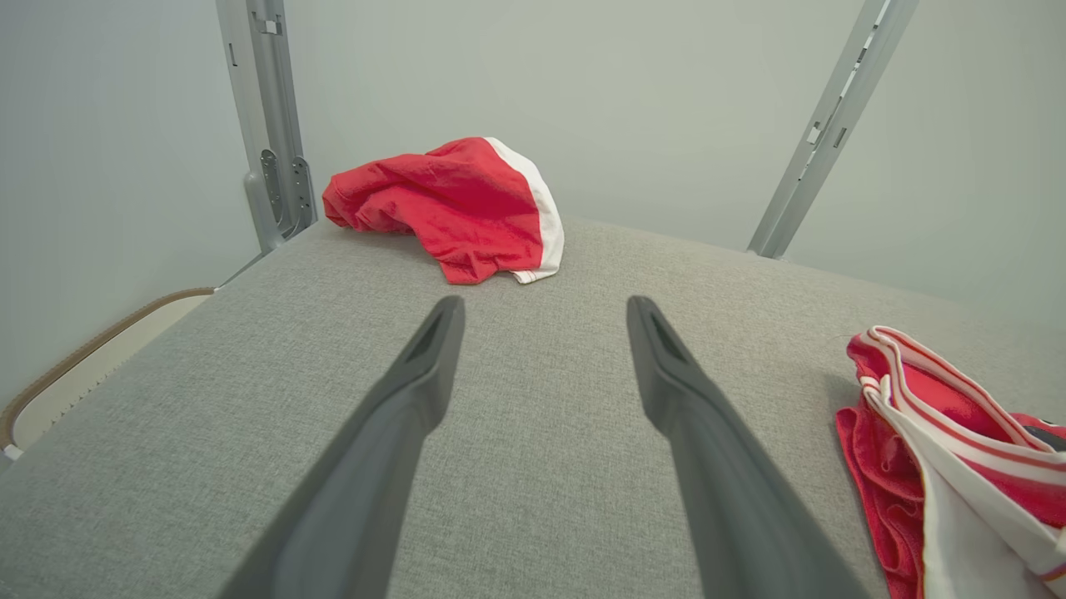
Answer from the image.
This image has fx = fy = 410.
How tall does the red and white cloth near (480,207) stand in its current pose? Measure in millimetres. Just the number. 78
